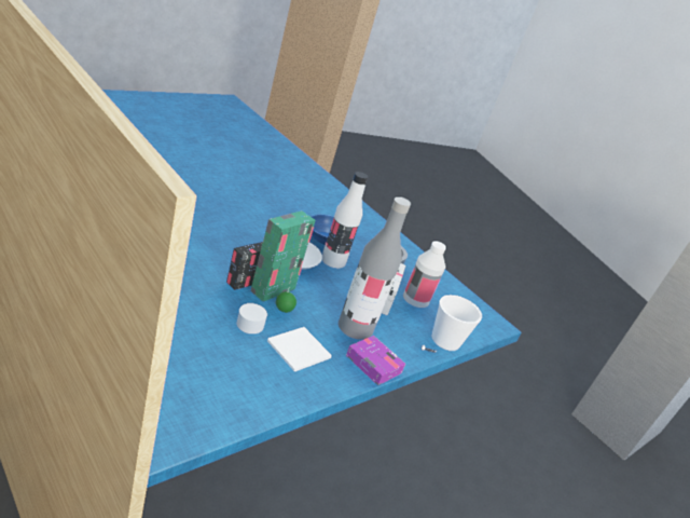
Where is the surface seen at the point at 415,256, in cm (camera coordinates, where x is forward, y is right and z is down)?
(156.7, 18.5, -0.7)

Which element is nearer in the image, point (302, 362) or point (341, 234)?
point (302, 362)

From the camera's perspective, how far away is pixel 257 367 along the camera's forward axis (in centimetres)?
106.1

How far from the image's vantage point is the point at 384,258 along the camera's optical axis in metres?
1.11

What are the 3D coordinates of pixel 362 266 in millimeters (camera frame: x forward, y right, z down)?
(1139, 34, 13)

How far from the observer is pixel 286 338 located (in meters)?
1.14

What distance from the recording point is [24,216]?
41.43 inches

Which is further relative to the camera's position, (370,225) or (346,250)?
(370,225)

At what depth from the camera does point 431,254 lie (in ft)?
4.33

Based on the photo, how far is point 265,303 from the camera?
1221 mm

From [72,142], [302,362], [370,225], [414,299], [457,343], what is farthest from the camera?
[370,225]

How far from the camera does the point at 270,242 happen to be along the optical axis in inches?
45.81

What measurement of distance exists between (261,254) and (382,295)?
253 millimetres

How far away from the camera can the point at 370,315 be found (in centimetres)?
117.9

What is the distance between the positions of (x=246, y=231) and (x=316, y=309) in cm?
30.4

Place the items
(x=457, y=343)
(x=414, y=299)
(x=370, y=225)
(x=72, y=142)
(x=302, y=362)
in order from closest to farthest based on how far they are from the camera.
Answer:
(x=72, y=142), (x=302, y=362), (x=457, y=343), (x=414, y=299), (x=370, y=225)

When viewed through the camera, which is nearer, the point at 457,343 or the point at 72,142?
the point at 72,142

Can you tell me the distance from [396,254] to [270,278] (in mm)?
261

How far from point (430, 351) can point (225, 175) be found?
77.6cm

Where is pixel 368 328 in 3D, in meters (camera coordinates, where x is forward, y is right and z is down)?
(1.199, 0.046, 0.139)

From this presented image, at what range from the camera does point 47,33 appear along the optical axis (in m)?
0.85

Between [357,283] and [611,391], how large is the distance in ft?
5.42

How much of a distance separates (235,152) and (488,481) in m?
1.40
